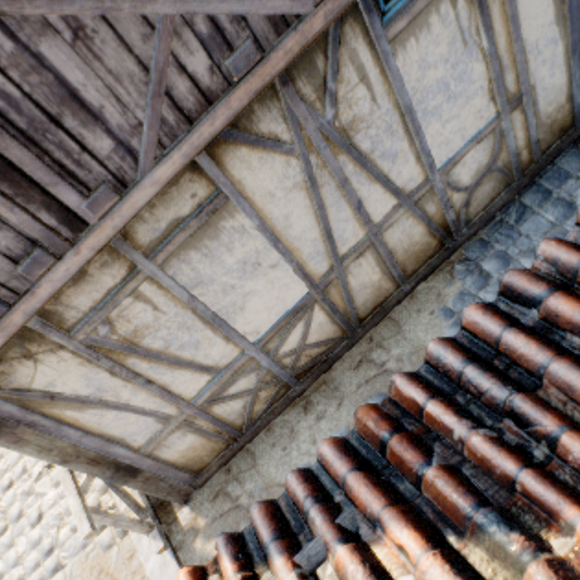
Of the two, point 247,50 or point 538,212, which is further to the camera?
point 538,212

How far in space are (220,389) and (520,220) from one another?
11.0ft

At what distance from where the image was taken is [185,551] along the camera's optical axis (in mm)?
5721

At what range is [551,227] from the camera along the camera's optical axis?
5.66 m

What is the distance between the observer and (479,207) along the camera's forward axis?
5870 mm

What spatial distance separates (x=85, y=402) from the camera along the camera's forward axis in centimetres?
458

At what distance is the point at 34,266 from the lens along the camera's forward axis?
3.45m

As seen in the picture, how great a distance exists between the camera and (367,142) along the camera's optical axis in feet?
15.3

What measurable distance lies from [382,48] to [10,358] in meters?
3.28

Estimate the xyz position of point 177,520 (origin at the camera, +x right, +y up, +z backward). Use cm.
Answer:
(-118, -243, -595)

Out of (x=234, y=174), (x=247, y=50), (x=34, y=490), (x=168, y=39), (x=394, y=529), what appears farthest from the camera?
(x=34, y=490)

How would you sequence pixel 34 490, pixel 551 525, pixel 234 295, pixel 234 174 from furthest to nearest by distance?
pixel 34 490
pixel 234 295
pixel 234 174
pixel 551 525

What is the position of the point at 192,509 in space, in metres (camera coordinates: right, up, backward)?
(-1.02, -2.31, -5.93)

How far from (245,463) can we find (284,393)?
0.84 meters

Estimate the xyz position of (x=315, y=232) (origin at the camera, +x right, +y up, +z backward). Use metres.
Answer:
(0.22, 0.43, -4.90)

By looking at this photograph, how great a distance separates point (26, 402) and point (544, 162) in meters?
5.15

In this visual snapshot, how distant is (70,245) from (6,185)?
1.55ft

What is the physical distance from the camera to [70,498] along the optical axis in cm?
519

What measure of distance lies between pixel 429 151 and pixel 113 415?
3404 mm

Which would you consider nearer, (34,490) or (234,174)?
(234,174)

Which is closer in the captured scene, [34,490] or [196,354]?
[196,354]

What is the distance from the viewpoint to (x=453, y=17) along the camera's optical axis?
4451mm

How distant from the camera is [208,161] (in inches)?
157
